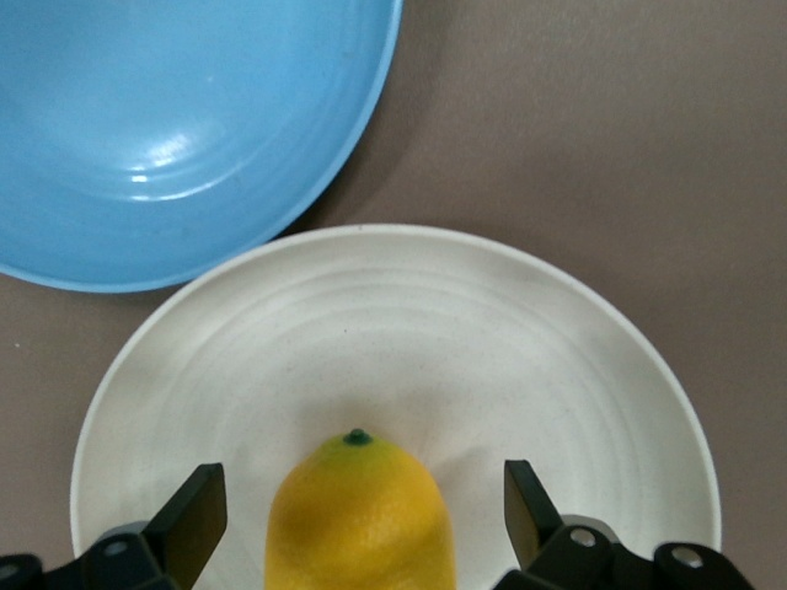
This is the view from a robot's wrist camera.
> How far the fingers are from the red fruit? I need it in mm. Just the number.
no red fruit in this image
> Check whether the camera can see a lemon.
yes
